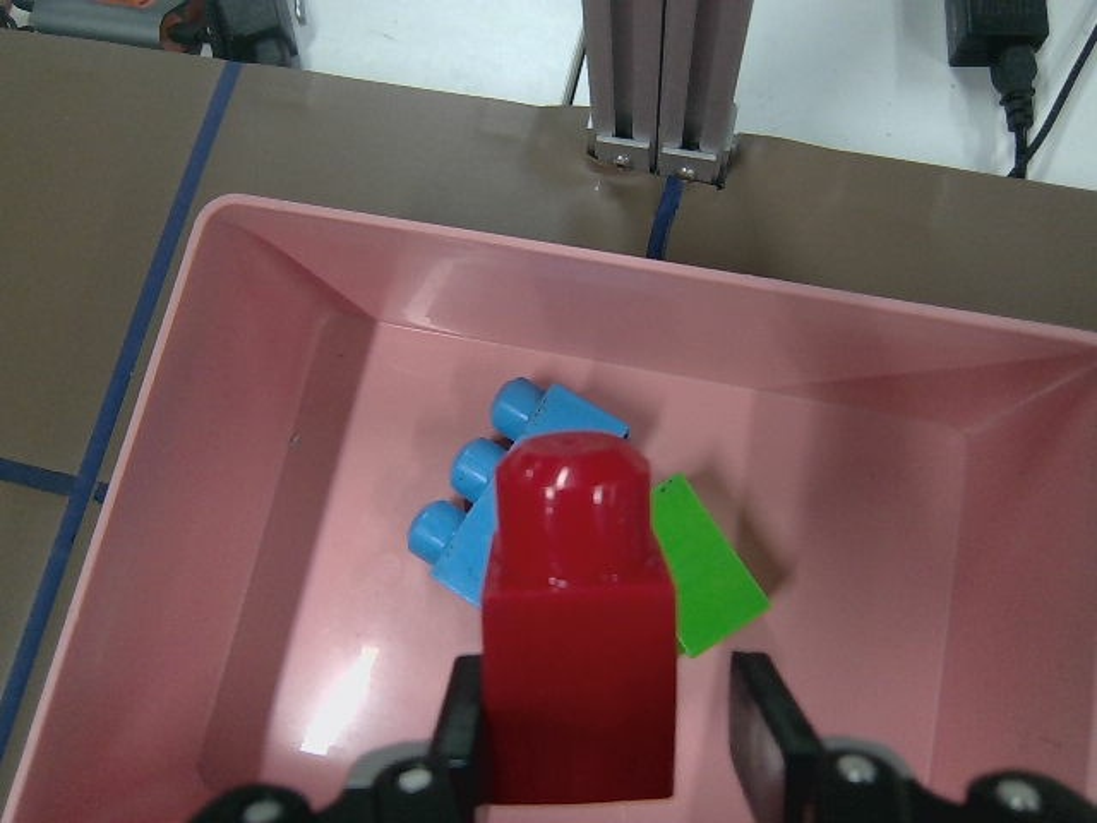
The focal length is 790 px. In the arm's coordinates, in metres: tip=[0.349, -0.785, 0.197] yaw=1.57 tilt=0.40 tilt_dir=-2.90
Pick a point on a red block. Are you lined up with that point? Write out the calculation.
Red block: at (580, 647)
Spot straight below the gripper: (612, 704)
Gap right in the picture ~ -0.003 m
Gap up in the picture ~ 0.011 m
Picture right, in the arm's axes = (cos(yaw), sin(yaw)) = (cos(1.57), sin(1.57)) = (0.001, 1.000)
Picture up, in the arm's axes = (-sin(yaw), cos(yaw)) = (-1.000, 0.001)
Move = gap right * picture right + gap up * picture up = -0.003 * (0.001, 1.000) + 0.011 * (-1.000, 0.001) = (-0.011, -0.003) m
Target = tip + move = (0.349, -0.785) + (-0.011, -0.003) = (0.338, -0.788) m
Length of the move = sqrt((-0.011)**2 + (-0.003)**2) = 0.011 m
Lined up (within 0.02 m)? 0.011 < 0.02, so yes
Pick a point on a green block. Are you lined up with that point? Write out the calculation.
Green block: at (717, 592)
Spot straight below the gripper: (612, 704)
Gap right in the picture ~ 0.037 m
Gap up in the picture ~ 0.031 m
Picture right, in the arm's axes = (cos(yaw), sin(yaw)) = (cos(1.57), sin(1.57)) = (0.001, 1.000)
Picture up, in the arm's axes = (-sin(yaw), cos(yaw)) = (-1.000, 0.001)
Move = gap right * picture right + gap up * picture up = 0.037 * (0.001, 1.000) + 0.031 * (-1.000, 0.001) = (-0.031, 0.037) m
Target = tip + move = (0.349, -0.785) + (-0.031, 0.037) = (0.318, -0.748) m
Length of the move = sqrt((-0.031)**2 + 0.037**2) = 0.048 m
Lined up (within 0.02 m)? 0.048 >= 0.02, so no
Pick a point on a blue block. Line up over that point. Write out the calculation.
Blue block: at (451, 539)
Spot straight below the gripper: (612, 704)
Gap right in the picture ~ -0.069 m
Gap up in the picture ~ 0.054 m
Picture right, in the arm's axes = (cos(yaw), sin(yaw)) = (cos(1.57), sin(1.57)) = (0.001, 1.000)
Picture up, in the arm's axes = (-sin(yaw), cos(yaw)) = (-1.000, 0.001)
Move = gap right * picture right + gap up * picture up = -0.069 * (0.001, 1.000) + 0.054 * (-1.000, 0.001) = (-0.054, -0.069) m
Target = tip + move = (0.349, -0.785) + (-0.054, -0.069) = (0.295, -0.854) m
Length of the move = sqrt((-0.054)**2 + (-0.069)**2) = 0.088 m
Already lined up (within 0.02 m)? 0.088 >= 0.02, so no
